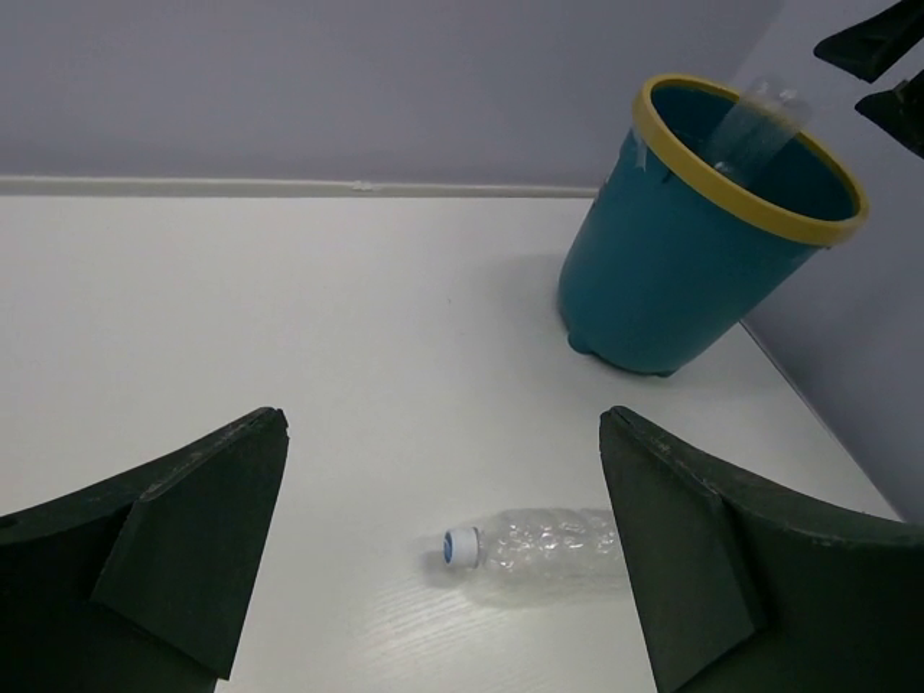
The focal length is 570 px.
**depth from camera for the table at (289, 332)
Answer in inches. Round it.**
~22 in

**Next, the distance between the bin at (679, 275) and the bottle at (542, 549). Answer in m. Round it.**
~0.29 m

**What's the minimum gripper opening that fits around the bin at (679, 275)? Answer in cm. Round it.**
~21 cm

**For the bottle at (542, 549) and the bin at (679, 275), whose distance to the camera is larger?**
the bin

